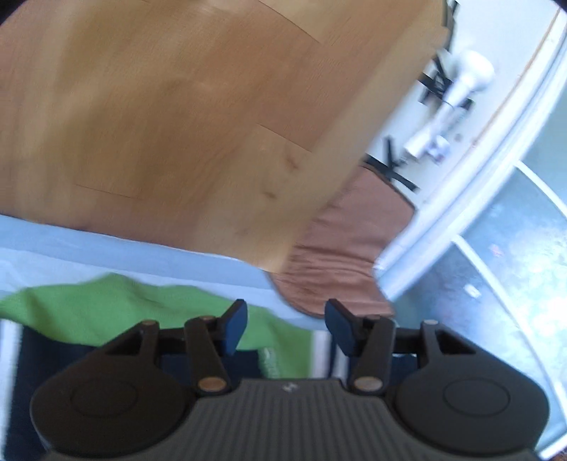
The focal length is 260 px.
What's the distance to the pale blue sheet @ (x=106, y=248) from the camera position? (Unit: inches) 10.8 inches
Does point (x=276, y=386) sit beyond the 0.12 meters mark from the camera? Nope
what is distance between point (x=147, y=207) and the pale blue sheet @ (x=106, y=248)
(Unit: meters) 0.077 meters
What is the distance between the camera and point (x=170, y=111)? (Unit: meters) 0.221 meters
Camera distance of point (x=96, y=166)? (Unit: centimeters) 21.7 centimeters
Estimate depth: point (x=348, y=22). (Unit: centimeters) 21.3 centimeters
